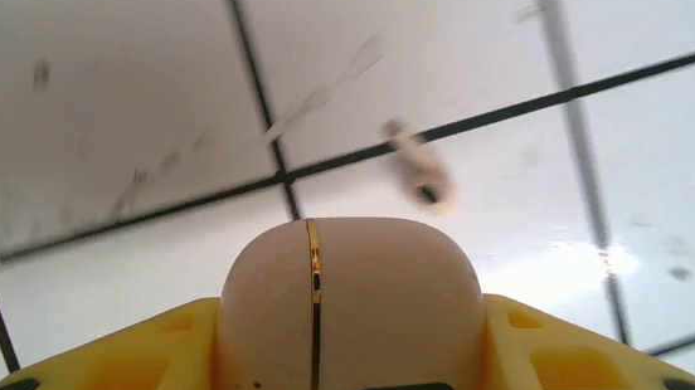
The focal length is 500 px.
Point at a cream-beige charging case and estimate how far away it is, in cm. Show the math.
Location: (351, 317)
Endpoints: (217, 330), (481, 330)
Size in the image = 481 - 217 = 264 px
Actual size ≈ 3.9 cm
Depth = focal length × actual size / size in the image = 500 × 3.9 / 264 = 7.4 cm
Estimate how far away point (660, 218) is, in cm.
17.5
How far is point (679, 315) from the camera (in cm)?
17.9
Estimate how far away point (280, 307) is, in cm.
7.0
